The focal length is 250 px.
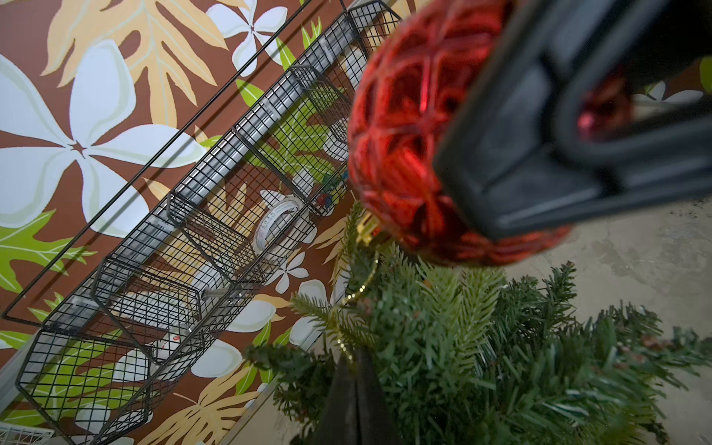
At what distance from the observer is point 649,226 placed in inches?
14.25

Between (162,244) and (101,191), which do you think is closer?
(101,191)

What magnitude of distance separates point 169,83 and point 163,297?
0.985 ft

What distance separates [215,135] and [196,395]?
491mm

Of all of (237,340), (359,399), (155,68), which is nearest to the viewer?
(359,399)

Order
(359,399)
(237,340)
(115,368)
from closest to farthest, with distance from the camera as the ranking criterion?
1. (359,399)
2. (115,368)
3. (237,340)

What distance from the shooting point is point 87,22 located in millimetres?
255

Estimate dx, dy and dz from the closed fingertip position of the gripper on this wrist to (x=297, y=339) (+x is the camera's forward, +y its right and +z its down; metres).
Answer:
(0.507, -0.138, 0.219)

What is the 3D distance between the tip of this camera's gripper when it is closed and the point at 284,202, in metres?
0.32

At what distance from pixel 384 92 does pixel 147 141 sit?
38.6 centimetres

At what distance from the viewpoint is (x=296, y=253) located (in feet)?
1.66

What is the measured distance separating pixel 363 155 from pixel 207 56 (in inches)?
14.58

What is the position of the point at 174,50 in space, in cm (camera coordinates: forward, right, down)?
(29.7, -21.4, -18.9)

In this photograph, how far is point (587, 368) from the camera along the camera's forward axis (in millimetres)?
102

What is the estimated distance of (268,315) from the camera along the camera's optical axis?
52.9cm

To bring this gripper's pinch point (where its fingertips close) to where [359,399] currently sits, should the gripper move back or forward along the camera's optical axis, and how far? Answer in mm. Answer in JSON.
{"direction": "back", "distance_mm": 28}

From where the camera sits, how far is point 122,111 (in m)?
0.29

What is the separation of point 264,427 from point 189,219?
437mm

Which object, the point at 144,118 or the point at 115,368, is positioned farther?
the point at 115,368

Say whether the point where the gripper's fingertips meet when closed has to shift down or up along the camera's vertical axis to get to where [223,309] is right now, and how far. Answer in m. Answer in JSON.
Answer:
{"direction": "down", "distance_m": 0.045}

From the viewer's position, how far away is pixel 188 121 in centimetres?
32.9

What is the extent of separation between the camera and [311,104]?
0.40 metres

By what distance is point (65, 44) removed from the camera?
0.828 ft

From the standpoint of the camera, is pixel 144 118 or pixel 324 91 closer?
pixel 144 118

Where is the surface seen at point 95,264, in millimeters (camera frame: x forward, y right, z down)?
(335, -349, 56)

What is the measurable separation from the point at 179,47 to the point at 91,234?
249 mm

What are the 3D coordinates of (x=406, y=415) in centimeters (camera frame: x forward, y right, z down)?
(9.0, 1.9, 6.6)
